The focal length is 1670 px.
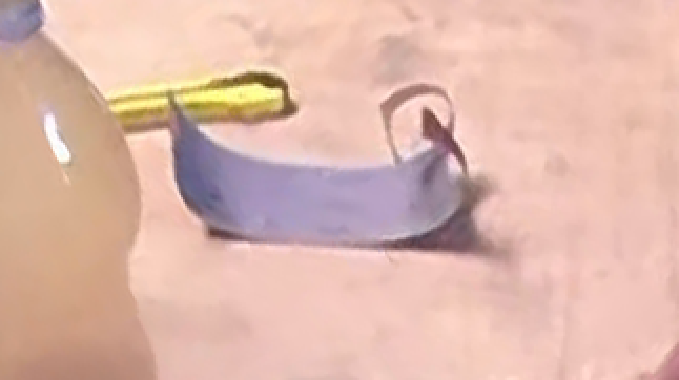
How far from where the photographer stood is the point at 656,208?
3.394 feet

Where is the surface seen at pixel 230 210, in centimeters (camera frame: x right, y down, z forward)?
(-6.7, 1.3, 102.2)

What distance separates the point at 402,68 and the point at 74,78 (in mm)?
553

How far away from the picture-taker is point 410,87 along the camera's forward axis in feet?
3.522

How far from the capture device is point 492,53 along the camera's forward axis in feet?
3.923

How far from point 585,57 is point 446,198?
0.229m

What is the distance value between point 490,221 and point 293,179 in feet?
0.415

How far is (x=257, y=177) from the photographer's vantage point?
105.0 cm

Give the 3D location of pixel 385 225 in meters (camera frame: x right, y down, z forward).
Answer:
(0.029, 0.022, 1.045)

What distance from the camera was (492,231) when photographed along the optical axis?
1.031 meters

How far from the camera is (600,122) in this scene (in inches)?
44.30

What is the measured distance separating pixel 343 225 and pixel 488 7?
29.2cm

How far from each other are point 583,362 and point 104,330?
1.145ft

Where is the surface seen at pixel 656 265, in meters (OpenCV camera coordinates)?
(0.187, 0.045, 0.991)

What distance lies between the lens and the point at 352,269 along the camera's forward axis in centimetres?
100.1

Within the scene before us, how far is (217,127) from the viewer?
1.103 m

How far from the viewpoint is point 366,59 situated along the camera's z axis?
1206mm
